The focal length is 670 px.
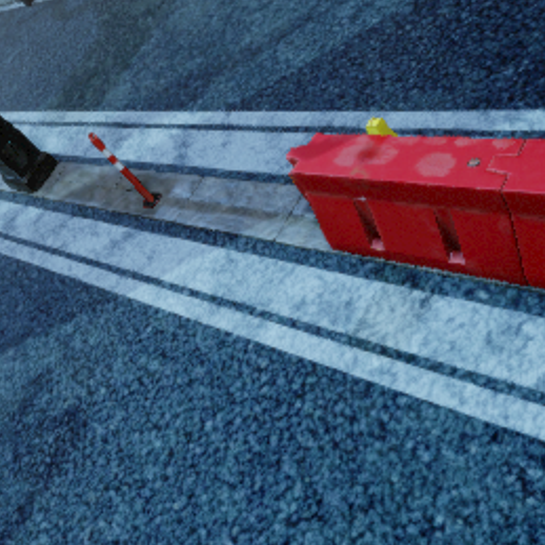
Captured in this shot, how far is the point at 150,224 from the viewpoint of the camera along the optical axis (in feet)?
21.4

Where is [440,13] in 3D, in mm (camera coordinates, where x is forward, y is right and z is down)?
(6105, 1393, -2227)

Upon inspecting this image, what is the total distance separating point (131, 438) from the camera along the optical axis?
5003mm

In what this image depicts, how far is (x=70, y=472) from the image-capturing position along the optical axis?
16.7 feet

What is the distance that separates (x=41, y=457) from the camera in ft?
17.6

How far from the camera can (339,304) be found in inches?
189

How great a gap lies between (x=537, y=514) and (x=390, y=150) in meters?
2.13

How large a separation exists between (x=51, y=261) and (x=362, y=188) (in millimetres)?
3988

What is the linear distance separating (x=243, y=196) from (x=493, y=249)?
2.48 m

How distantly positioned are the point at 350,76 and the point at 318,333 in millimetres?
2660

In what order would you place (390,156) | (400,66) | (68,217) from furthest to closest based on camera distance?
(68,217) → (400,66) → (390,156)

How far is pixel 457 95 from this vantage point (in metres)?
5.43

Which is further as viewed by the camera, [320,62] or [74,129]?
[74,129]

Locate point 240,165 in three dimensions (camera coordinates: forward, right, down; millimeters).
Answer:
(6336, -335, -1003)

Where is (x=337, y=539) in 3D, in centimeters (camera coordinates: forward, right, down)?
(386, 34, 150)

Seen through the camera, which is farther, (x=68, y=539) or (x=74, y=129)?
(x=74, y=129)

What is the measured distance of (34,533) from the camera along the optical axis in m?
4.92

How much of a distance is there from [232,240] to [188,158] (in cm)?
147

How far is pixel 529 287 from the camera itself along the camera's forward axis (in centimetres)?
420

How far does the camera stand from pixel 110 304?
6067 mm

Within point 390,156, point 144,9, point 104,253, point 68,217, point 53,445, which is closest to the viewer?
point 390,156

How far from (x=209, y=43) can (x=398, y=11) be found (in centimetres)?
246
